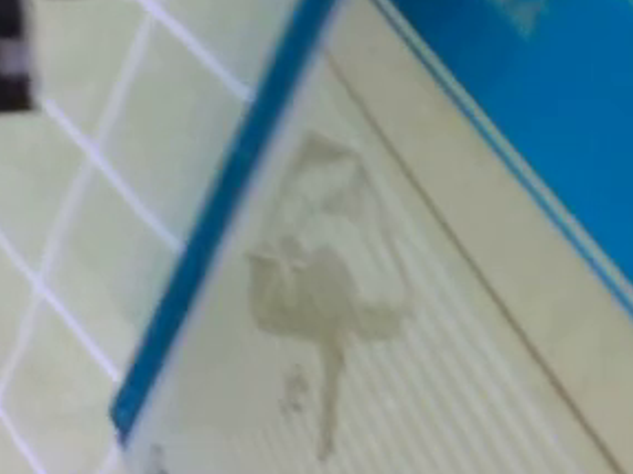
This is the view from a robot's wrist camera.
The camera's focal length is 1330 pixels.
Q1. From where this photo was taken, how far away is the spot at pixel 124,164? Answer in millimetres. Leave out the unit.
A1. 315

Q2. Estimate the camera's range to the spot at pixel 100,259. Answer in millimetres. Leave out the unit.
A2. 322

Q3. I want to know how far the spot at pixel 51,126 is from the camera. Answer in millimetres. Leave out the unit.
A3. 337

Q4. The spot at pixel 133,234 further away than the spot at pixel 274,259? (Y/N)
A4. Y

